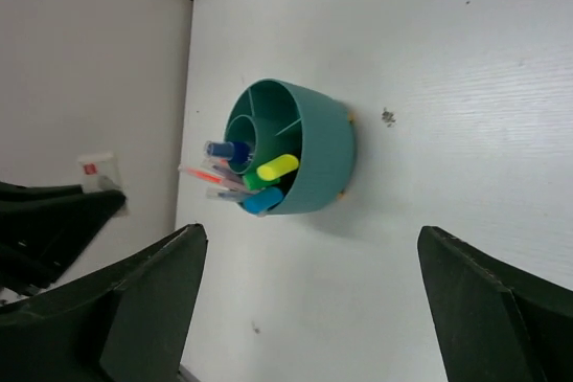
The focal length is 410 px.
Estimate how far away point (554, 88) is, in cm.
32.5
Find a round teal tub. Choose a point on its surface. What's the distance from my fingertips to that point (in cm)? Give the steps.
Where the fingertips would meet: pixel (310, 234), depth ~ 14.9 cm
Round teal tub: pixel (277, 115), depth ~ 47.9 cm
Ahead = object depth - fingertip depth = 47.9 - 14.9 = 33.0 cm
Right of the fingertips ~ -3.8 cm
Down from the fingertips ~ -9.1 cm
Distance = sqrt(ahead**2 + right**2 + down**2) = sqrt(33.0**2 + (-3.8)**2 + (-9.1)**2) = 34.4 cm
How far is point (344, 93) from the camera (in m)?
0.490
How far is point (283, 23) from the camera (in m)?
0.580
